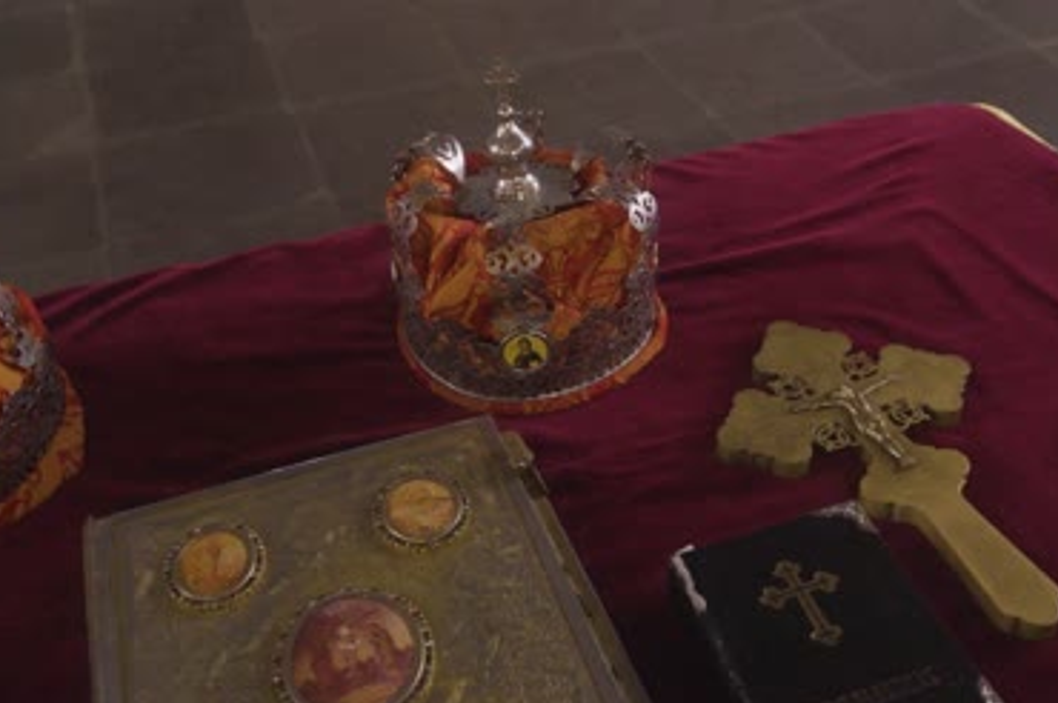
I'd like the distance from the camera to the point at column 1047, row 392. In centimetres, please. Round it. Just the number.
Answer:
126
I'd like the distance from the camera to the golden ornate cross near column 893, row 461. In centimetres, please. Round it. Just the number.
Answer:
120
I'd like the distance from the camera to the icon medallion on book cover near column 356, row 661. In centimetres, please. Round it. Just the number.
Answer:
104
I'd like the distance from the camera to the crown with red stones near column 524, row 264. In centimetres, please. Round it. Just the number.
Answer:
125
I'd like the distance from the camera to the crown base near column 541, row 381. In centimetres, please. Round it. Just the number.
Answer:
128
